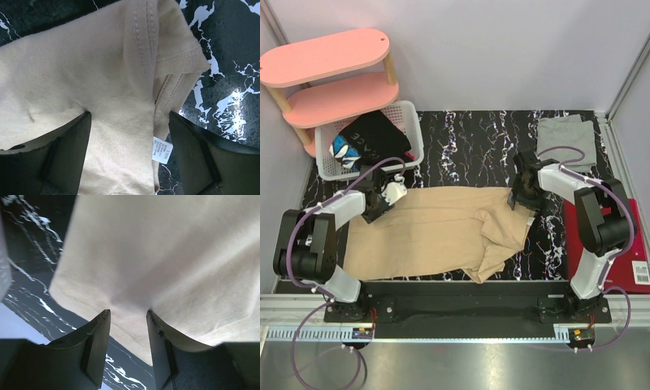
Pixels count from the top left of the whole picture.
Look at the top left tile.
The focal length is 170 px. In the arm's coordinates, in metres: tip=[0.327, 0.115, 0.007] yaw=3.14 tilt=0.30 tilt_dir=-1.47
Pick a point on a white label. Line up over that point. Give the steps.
White label: pixel (162, 150)
Where the gripper would land: (128, 115)
Gap right in the picture ≈ 0.034 m
Gap up in the picture ≈ -0.049 m
Picture right, in the arm's axes = (cos(yaw), sin(yaw)) = (cos(3.14), sin(3.14)) = (-1.000, 0.002)
Picture up, in the arm's axes = (-sin(yaw), cos(yaw)) = (-0.002, -1.000)
Move = gap right × picture right + gap up × picture up = 0.034 × (-1.000, 0.002) + (-0.049) × (-0.002, -1.000) = (-0.034, 0.049) m
Target = tip + move = (0.327, 0.115) + (-0.034, 0.049) = (0.293, 0.164) m
Length of the move = √((-0.034)² + 0.049²) = 0.060 m
Lined up to begin with (within 0.02 m)? 0.060 ≥ 0.02, so no
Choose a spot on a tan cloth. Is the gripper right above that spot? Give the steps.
Tan cloth: pixel (78, 71)
Where the gripper would land: (128, 115)
Gap right in the picture ≈ -0.037 m
Gap up in the picture ≈ 0.045 m
Picture right, in the arm's axes = (cos(yaw), sin(yaw)) = (cos(3.14), sin(3.14)) = (-1.000, 0.002)
Picture up, in the arm's axes = (-sin(yaw), cos(yaw)) = (-0.002, -1.000)
Move = gap right × picture right + gap up × picture up = -0.037 × (-1.000, 0.002) + 0.045 × (-0.002, -1.000) = (0.037, -0.045) m
Target = tip + move = (0.327, 0.115) + (0.037, -0.045) = (0.364, 0.070) m
Length of the move = √(0.037² + (-0.045)²) = 0.058 m
Lined up (within 0.02 m)? 0.058 ≥ 0.02, so no
